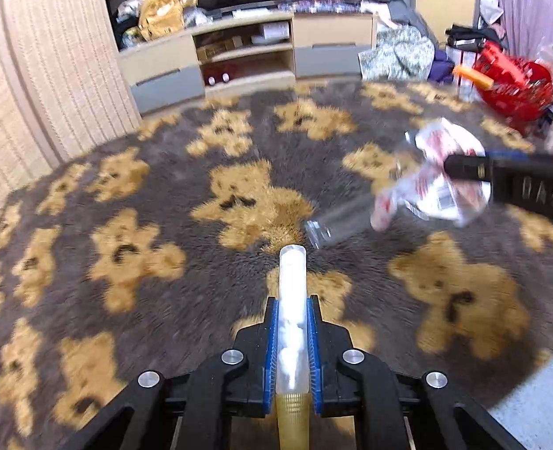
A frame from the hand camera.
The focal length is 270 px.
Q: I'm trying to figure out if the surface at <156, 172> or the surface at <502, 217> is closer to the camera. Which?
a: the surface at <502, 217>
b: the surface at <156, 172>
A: a: the surface at <502, 217>
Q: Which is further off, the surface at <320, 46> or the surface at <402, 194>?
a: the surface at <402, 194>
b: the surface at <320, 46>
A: b: the surface at <320, 46>
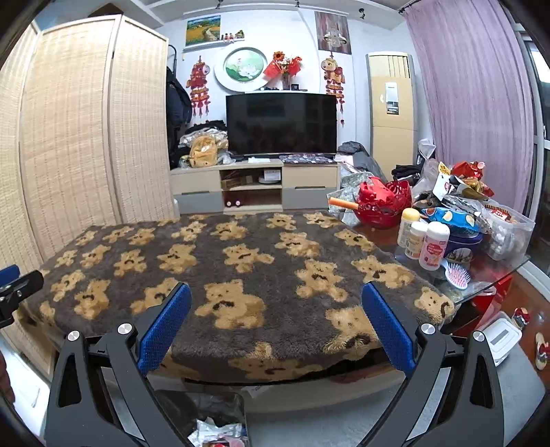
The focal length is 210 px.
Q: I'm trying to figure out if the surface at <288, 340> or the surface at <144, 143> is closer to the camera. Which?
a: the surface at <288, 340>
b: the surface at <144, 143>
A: a: the surface at <288, 340>
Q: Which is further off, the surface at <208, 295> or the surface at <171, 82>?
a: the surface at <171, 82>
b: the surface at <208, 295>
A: a: the surface at <171, 82>
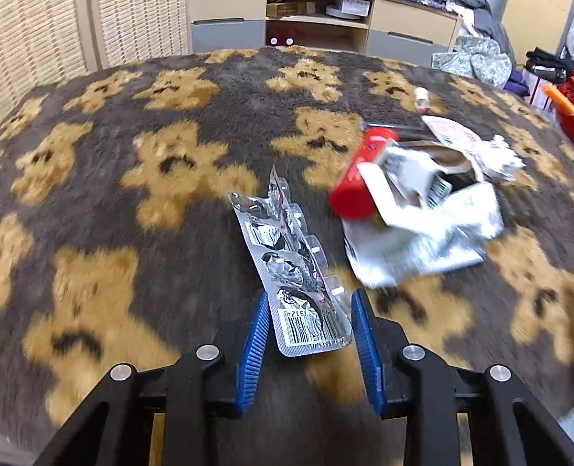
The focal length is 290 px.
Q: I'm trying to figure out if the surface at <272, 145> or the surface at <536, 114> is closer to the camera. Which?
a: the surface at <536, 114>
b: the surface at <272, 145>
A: b: the surface at <272, 145>
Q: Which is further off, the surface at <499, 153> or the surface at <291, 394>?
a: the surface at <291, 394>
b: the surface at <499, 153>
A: b: the surface at <499, 153>
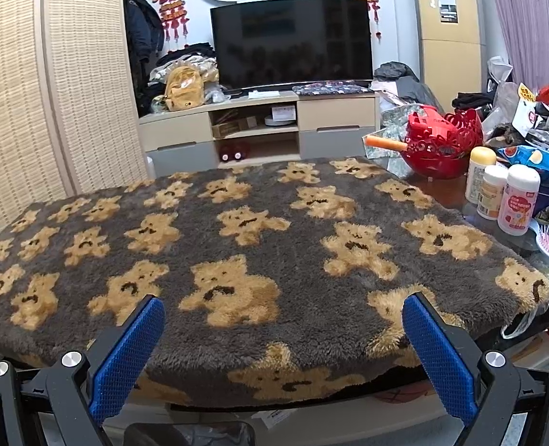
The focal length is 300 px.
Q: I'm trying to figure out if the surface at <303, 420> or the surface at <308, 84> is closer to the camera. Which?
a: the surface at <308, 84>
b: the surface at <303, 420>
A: b: the surface at <303, 420>
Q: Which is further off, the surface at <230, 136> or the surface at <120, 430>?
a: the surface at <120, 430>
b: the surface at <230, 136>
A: b: the surface at <230, 136>
